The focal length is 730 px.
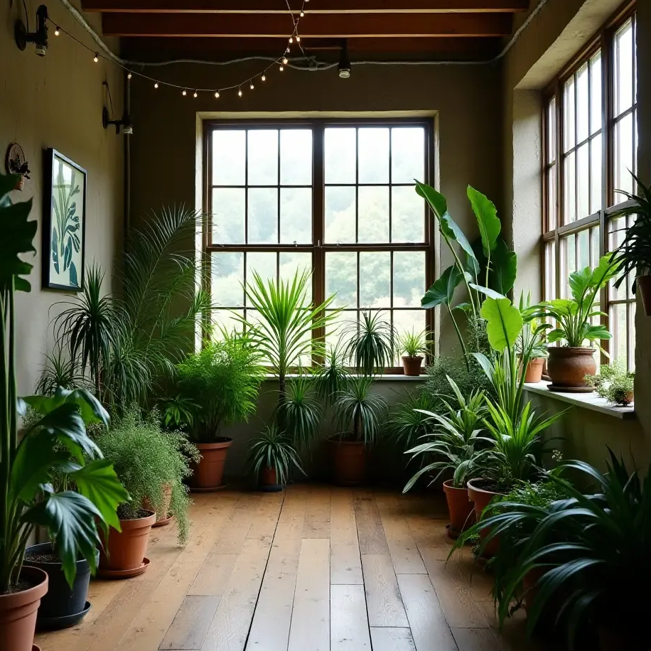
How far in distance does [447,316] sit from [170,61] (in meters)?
2.96

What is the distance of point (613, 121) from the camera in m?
4.00

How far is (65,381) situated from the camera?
3.90 metres

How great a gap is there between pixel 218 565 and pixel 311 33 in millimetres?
3676

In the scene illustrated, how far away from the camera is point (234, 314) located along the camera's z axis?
229 inches

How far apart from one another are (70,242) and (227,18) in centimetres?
204

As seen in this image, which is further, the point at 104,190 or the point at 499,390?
the point at 104,190

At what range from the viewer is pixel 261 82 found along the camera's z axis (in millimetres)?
5729

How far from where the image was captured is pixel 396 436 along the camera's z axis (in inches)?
222

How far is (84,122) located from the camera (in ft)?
15.6

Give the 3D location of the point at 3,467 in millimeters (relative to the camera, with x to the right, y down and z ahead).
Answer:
(-1110, 491, 2484)

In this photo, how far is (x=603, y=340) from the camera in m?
4.20

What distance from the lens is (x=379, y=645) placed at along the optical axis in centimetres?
274

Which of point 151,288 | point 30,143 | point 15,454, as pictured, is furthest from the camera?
point 151,288

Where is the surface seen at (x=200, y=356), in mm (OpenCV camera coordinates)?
(-912, 225, 5278)

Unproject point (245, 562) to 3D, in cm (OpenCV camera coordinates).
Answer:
(-41, 121, 371)

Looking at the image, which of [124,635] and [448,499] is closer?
[124,635]

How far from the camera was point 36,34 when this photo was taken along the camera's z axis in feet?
12.3

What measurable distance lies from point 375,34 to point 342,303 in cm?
203

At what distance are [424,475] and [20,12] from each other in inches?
155

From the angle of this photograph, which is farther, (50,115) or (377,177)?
(377,177)

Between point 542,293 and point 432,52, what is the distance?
6.91ft

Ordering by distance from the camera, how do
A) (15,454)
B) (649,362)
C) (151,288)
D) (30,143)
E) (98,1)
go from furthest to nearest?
(151,288)
(98,1)
(30,143)
(649,362)
(15,454)
